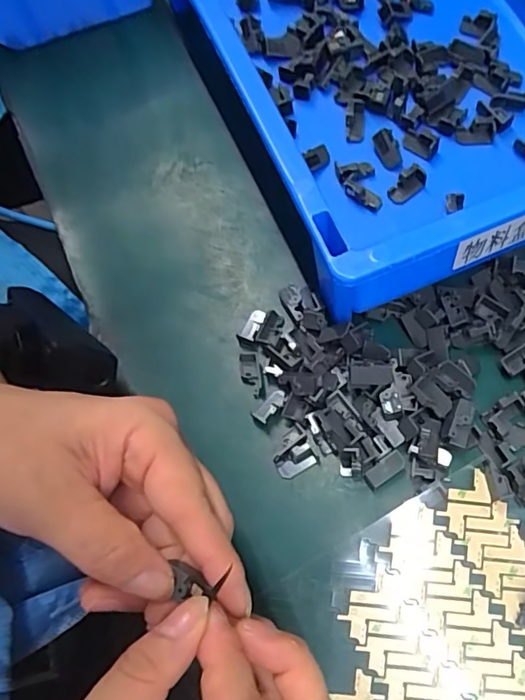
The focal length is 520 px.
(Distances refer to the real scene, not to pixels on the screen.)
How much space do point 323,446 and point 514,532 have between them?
0.106 meters

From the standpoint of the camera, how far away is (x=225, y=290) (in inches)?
12.60

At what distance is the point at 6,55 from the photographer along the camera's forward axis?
42.2 cm

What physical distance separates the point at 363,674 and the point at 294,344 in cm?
17.0

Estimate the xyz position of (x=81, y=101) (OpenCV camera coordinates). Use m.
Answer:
(-0.103, -0.145, 0.403)

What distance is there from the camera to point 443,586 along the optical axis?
0.223 meters

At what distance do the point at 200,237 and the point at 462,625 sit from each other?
0.261 meters

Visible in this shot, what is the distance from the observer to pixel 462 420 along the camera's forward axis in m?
0.244

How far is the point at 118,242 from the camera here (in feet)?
1.130

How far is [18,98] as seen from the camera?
0.407m

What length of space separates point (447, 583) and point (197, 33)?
1.264 ft

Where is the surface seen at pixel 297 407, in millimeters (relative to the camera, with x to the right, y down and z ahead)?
(23, 36, 277)

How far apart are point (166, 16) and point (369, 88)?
16.3cm

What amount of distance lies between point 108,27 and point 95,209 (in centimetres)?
14.2

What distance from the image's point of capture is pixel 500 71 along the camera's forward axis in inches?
12.94

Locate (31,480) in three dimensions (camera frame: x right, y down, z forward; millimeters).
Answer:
(-68, 45, 177)

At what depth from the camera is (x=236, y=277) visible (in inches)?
12.71

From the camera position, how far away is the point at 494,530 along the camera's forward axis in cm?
22.8
